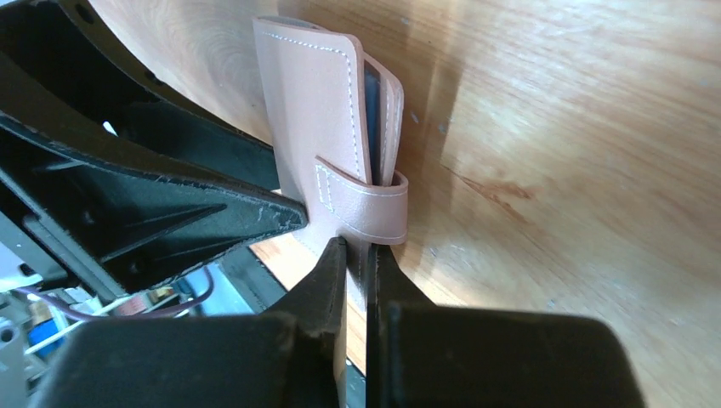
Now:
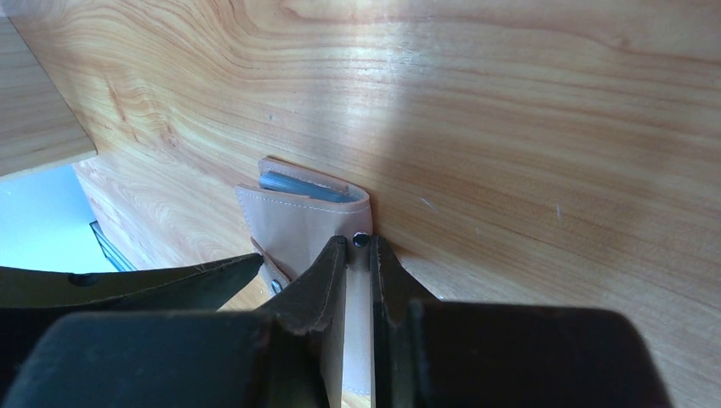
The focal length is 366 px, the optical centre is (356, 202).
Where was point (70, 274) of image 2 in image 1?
moved
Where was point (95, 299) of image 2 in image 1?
moved
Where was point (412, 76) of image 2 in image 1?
out of view
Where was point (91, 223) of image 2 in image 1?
hidden
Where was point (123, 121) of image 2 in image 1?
out of view
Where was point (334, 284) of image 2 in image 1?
on the gripper
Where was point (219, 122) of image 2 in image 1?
out of view
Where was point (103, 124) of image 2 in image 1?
out of view
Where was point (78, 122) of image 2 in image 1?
out of view
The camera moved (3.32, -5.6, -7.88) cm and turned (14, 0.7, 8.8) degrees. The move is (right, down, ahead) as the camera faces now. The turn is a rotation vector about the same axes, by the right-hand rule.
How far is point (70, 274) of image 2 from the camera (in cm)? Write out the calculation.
Same point in image 1: it moved, so can't triangulate
Depth by eye ≈ 12.7 cm
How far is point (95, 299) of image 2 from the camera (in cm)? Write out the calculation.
Same point in image 1: it moved, so can't triangulate
Depth by eye ≈ 12.2 cm
